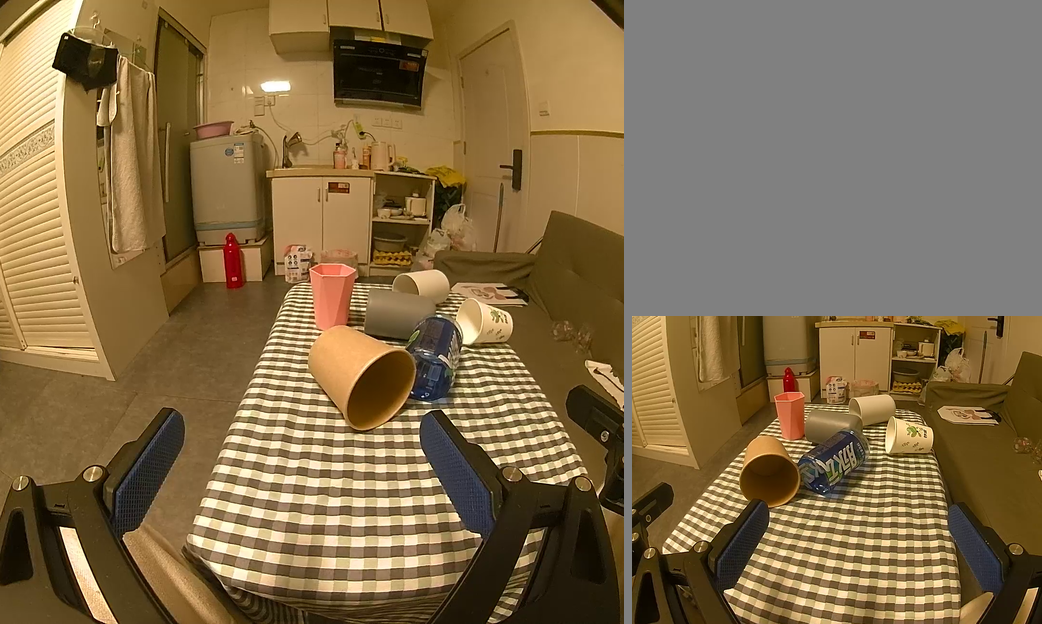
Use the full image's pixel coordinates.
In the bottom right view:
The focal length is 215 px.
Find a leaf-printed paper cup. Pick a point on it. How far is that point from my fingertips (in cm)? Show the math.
Where the fingertips would meet: at (861, 498), depth: about 12.9 cm
Leaf-printed paper cup: at (909, 436), depth: about 38.4 cm
Ahead = object depth - fingertip depth = 38.4 - 12.9 = 25.5 cm
Right of the fingertips: about 9.0 cm
Down from the fingertips: about -4.2 cm
Straight-line distance = sqrt(ahead^2 + right^2 + down^2) = sqrt(25.5^2 + 9.0^2 + (-4.2)^2) = 27.4 cm
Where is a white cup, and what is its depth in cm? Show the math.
Pixel: (874, 409)
Opposite edges: (870, 396), (874, 425)
Size in pixels = sqrt((874 - 870)^2 + (425 - 396)^2) = 29 px
Physical size: about 7.2 cm
Distance = focal length * physical size / size in pixels = 215 * 7.2 / 29 = 53.4 cm
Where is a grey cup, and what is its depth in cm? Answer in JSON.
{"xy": [830, 421], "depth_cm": 40.9}
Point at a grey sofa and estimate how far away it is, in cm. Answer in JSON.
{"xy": [1016, 456], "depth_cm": 74.8}
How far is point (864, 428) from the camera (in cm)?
51.7
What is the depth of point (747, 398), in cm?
174.7
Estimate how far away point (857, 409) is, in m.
0.54
